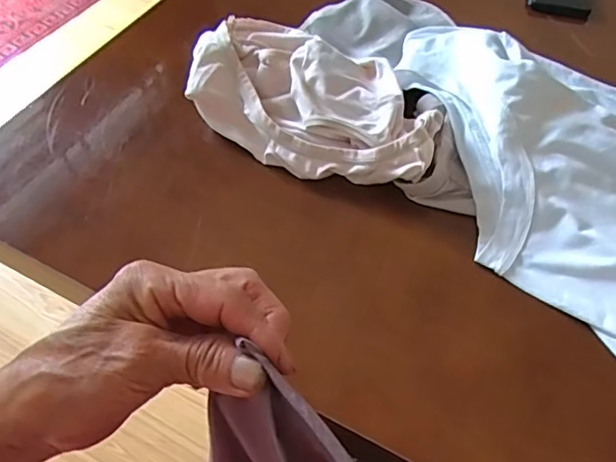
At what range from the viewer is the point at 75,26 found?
1.77 metres

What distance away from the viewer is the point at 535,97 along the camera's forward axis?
1.515 feet

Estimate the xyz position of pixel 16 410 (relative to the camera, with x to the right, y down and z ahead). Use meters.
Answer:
(-0.118, 0.073, 0.231)

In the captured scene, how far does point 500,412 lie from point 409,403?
2.47 inches

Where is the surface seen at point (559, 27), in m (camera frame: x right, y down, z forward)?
(0.300, -0.243, 0.632)

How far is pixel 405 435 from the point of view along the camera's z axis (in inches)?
13.98

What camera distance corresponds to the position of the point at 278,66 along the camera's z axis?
509 mm

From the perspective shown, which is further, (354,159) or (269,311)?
(354,159)

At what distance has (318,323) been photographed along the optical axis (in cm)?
40.3

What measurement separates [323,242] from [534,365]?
18.7 cm

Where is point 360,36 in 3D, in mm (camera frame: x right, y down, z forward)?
(55, -202, 565)

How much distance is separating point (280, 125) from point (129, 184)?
0.14m

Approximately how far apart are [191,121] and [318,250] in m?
0.19

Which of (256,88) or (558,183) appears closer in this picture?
(558,183)

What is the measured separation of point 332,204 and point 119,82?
0.27 m

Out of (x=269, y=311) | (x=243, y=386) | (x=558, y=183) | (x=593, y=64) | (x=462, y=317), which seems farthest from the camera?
(x=593, y=64)

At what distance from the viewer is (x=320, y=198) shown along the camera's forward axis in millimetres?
483

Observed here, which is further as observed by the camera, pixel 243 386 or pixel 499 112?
pixel 499 112

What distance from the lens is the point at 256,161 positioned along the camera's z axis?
19.89 inches

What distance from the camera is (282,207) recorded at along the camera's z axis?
1.556 feet

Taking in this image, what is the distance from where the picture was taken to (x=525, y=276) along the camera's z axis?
1.399 feet

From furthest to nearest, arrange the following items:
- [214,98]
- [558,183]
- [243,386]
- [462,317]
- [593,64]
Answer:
[593,64] → [214,98] → [558,183] → [462,317] → [243,386]

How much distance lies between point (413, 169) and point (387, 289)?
0.10m
